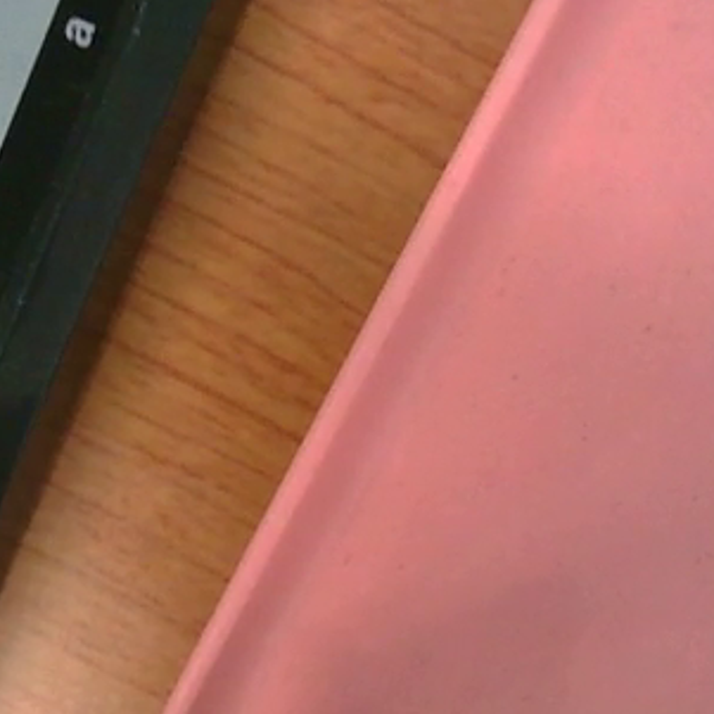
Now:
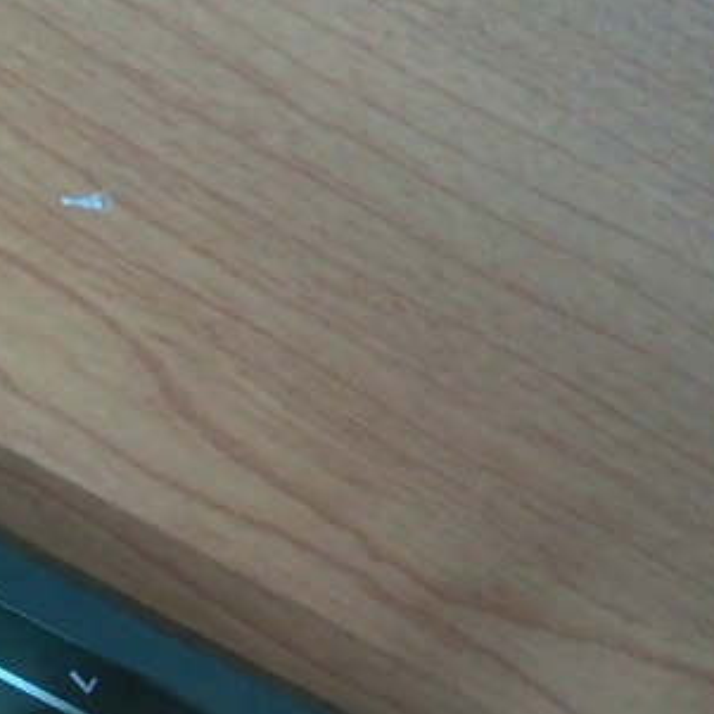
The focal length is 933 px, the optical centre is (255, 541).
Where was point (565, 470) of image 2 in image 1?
out of view
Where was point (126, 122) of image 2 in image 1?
out of view
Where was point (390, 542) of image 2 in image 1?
out of view
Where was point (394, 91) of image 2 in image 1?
out of view
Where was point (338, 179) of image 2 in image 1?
out of view
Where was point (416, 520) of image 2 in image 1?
out of view
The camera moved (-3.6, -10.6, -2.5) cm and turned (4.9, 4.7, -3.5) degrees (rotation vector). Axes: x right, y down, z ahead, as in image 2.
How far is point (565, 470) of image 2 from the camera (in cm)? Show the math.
In image 1: out of view, so can't triangulate
Estimated depth ≈ 13.6 cm
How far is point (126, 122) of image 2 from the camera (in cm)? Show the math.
In image 1: out of view, so can't triangulate
Estimated depth ≈ 13.1 cm
